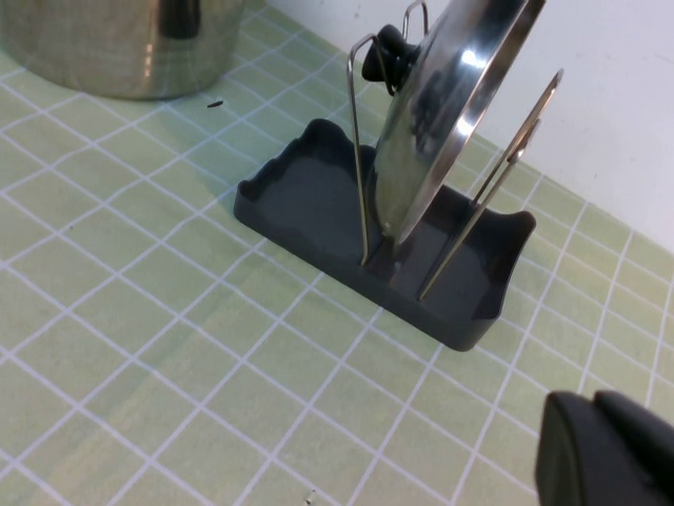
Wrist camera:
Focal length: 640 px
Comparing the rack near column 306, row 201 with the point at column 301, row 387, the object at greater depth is the rack near column 306, row 201.
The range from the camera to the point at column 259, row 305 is 419 mm.
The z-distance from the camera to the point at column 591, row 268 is 556 mm.
